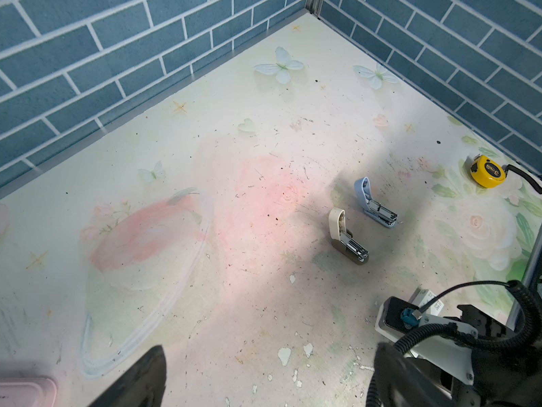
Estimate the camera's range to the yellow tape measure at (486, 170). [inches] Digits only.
18.3
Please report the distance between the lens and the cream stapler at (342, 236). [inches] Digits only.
14.5
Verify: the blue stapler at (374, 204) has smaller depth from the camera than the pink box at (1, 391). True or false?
false
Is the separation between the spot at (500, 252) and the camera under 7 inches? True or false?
false
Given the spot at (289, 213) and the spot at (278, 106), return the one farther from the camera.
spot at (278, 106)
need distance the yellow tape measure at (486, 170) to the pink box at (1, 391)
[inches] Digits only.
31.6
